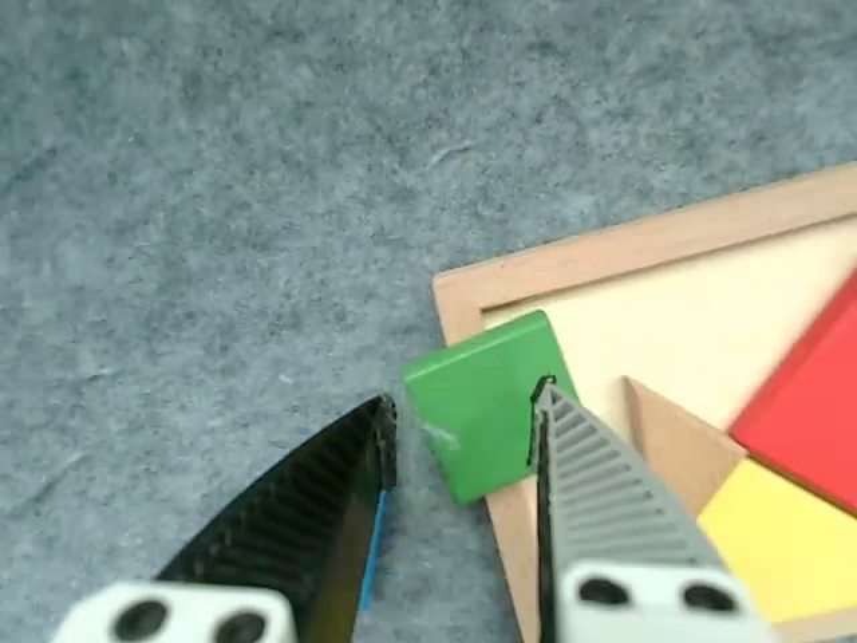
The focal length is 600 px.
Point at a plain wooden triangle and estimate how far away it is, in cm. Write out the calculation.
Pixel: (688, 454)
Edges: (628, 407), (721, 483)
Size in the image = √((721 − 628)² + (483 − 407)²) = 120 px
Real size ≈ 2.8 cm
Depth = focal length × real size ÷ size in the image = 600 × 2.8 ÷ 120 = 14.0 cm
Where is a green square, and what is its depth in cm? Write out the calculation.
Pixel: (472, 387)
Edges: (428, 436), (569, 378)
Size in the image = √((569 − 428)² + (436 − 378)²) = 152 px
Real size ≈ 3.3 cm
Depth = focal length × real size ÷ size in the image = 600 × 3.3 ÷ 152 = 13.0 cm
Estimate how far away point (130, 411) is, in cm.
15.7
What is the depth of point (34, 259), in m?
0.148
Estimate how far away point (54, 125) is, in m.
0.140
